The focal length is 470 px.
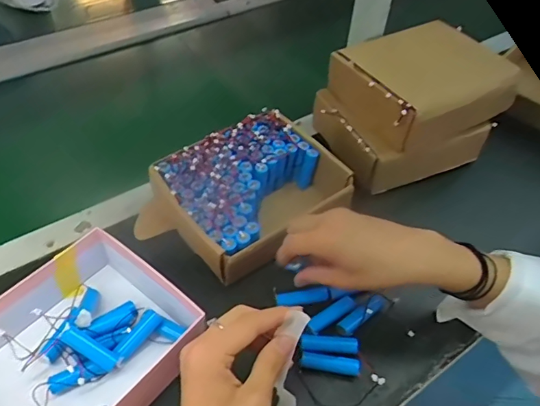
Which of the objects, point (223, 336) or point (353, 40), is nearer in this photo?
point (223, 336)

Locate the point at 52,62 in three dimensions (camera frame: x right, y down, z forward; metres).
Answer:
(-0.504, -0.324, 1.082)

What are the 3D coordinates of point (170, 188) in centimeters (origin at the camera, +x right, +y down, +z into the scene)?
(-9.6, -1.4, 45.4)

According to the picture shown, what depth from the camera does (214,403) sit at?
0.935 feet

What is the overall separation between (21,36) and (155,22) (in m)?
0.242

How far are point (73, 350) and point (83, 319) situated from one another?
0.080 feet

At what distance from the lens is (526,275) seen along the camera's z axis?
0.379 m

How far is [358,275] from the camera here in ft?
1.208

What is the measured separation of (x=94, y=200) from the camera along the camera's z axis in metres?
1.322

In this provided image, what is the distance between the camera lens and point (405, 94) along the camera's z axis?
1.826 ft

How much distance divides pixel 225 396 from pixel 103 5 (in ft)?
3.088

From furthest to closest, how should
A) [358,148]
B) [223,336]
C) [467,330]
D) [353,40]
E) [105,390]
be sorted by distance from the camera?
[353,40], [358,148], [467,330], [105,390], [223,336]

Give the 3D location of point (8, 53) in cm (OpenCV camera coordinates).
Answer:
(-60.3, -34.5, 107.8)

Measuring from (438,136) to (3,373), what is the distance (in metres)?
0.452

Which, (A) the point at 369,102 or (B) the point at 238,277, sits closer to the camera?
(B) the point at 238,277

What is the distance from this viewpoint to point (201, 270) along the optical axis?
1.562 ft

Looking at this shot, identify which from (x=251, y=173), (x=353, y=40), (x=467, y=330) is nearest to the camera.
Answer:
(x=467, y=330)

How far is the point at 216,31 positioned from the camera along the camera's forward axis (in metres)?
0.785

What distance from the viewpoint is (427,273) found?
36.3 centimetres

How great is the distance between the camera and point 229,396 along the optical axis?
0.940 feet

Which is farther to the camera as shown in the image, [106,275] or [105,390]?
[106,275]

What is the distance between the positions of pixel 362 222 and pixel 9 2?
78.1cm

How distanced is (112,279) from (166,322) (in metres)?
0.079
